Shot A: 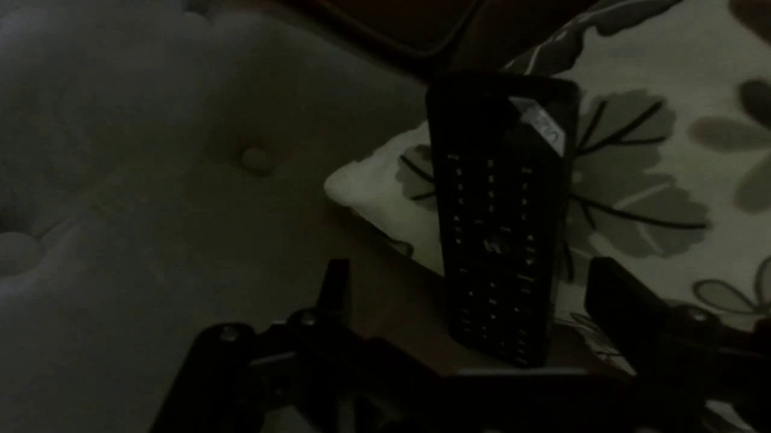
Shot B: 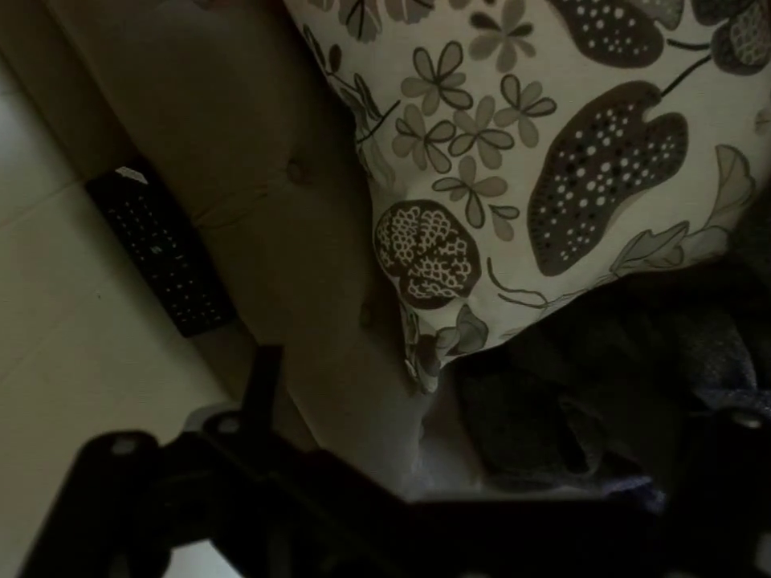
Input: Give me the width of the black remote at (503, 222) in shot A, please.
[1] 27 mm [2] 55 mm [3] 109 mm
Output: [2] 55 mm
